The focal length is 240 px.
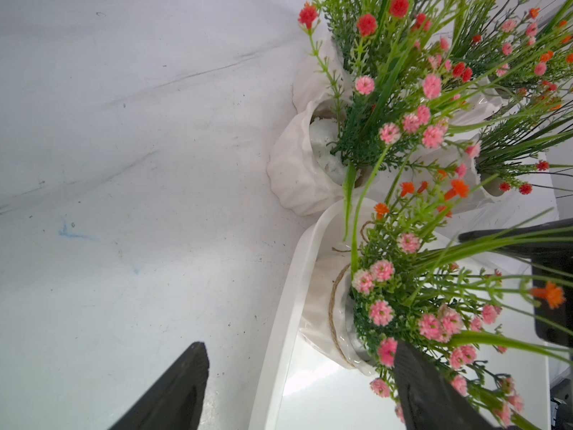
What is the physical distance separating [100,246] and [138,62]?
152 mm

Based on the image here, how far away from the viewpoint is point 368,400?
260 millimetres

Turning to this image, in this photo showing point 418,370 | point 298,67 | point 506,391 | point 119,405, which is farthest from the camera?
point 298,67

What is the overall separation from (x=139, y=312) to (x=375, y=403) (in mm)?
257

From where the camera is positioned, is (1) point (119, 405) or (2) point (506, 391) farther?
(1) point (119, 405)

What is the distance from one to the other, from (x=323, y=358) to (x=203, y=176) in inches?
8.10

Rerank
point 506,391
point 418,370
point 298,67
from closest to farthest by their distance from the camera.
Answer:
point 418,370 → point 506,391 → point 298,67

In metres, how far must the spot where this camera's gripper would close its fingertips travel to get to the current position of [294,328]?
0.076

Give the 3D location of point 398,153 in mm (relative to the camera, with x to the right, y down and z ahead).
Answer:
(79, -40, 166)

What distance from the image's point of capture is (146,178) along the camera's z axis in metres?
0.207

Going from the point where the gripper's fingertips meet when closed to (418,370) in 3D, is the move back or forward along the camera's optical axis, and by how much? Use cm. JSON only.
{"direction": "back", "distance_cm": 2.4}

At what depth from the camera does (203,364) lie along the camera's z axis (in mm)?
97

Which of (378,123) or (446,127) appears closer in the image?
(446,127)

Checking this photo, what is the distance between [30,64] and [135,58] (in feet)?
0.228

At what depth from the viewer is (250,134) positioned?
9.91 inches

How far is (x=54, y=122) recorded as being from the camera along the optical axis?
0.188m

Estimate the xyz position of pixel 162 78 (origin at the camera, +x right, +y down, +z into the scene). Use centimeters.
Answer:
(-11.2, -11.7, 22.5)

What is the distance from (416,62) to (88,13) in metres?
0.263

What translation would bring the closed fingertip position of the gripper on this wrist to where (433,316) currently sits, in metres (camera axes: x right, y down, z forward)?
(0.074, -0.001, 0.030)

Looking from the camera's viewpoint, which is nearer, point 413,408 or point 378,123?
point 413,408

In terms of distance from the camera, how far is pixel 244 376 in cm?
21.4

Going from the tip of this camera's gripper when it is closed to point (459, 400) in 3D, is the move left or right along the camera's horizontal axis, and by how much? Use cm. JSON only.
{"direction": "right", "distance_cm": 4.2}

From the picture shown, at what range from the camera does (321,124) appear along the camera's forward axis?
0.201 m

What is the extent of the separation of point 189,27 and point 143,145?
125mm

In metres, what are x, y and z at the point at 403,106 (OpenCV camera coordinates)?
(0.070, -0.060, 0.142)

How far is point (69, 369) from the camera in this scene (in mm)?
170

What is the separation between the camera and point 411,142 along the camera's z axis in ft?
0.457
